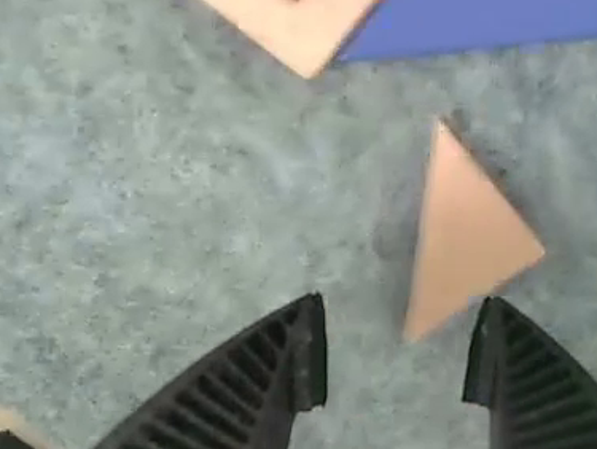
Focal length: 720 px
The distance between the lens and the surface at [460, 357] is 6.4in.
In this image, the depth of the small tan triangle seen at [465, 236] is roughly 5.8in.
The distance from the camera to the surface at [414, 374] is 6.5in.
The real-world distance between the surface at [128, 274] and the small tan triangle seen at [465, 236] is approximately 2.8in.
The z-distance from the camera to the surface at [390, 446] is 6.8in.
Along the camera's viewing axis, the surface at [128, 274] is 6.2in out.
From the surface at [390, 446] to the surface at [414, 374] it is 0.8in.
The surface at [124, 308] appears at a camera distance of 6.3in.
